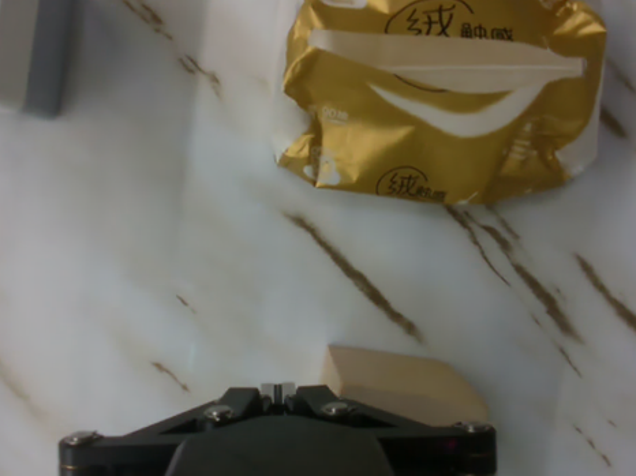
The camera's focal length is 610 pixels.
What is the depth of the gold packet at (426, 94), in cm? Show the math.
Actual size ≈ 12.7 cm
Opposite edges: (280, 94), (598, 94)
Size in pixels = 598 − 280 = 318 px
Depth = focal length × actual size / size in pixels = 610 × 12.7 / 318 = 24.4 cm
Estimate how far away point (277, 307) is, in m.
0.297
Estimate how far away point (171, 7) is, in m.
0.286
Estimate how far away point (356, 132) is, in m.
0.260
